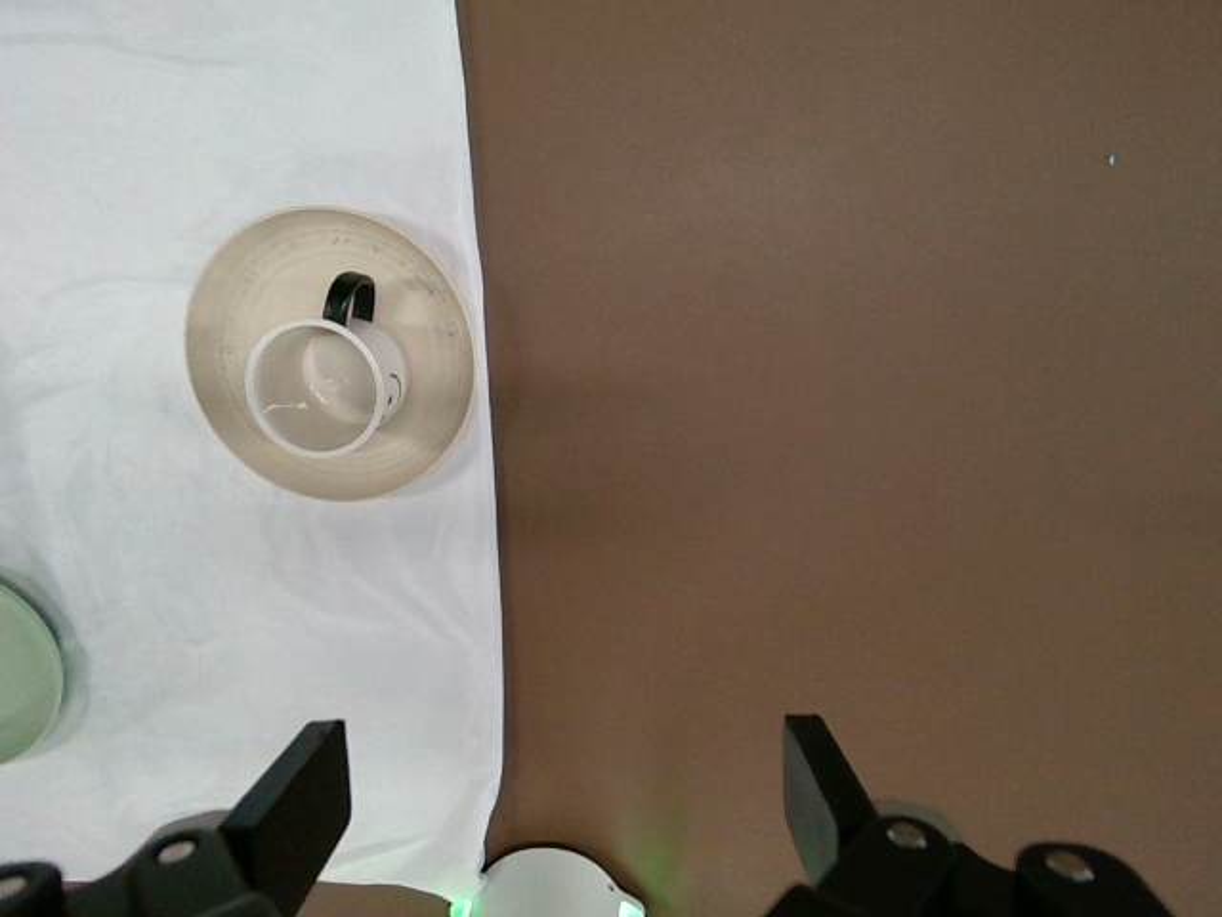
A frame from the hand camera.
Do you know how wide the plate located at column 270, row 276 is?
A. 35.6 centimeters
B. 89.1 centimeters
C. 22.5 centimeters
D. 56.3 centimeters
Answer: C.
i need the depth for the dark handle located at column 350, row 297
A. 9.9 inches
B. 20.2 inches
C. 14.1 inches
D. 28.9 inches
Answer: B.
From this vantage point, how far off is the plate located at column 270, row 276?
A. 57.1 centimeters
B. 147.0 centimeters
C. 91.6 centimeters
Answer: A.
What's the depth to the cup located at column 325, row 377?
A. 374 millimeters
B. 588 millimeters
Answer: B.
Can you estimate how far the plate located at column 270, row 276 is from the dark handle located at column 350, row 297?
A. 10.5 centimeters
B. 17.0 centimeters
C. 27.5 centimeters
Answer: A.
